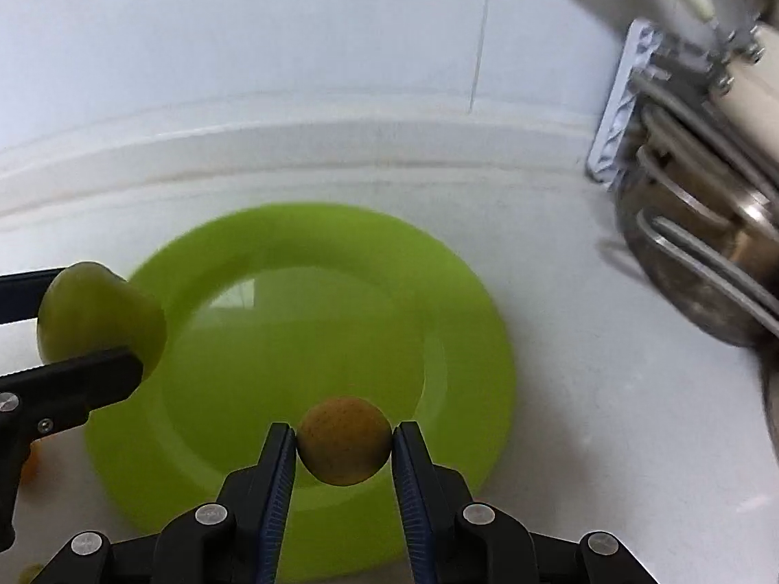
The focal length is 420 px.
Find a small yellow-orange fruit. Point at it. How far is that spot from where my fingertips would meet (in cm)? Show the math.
Where the fingertips would meet: pixel (346, 436), depth: about 12.9 cm
Small yellow-orange fruit: pixel (344, 442), depth: about 11.3 cm
Forward = object depth - fingertip depth = 11.3 - 12.9 = -1.6 cm
Right of the fingertips: about -0.1 cm
Down from the fingertips: about -0.2 cm
Straight-line distance = sqrt(forward^2 + right^2 + down^2) = sqrt((-1.6)^2 + (-0.1)^2 + (-0.2)^2) = 1.6 cm
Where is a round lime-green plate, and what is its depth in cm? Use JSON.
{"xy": [406, 288], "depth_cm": 23.7}
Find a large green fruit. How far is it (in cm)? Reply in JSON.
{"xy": [101, 319], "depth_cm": 12.0}
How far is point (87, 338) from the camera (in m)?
0.12
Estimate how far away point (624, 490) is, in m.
0.17
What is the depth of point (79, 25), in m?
0.21
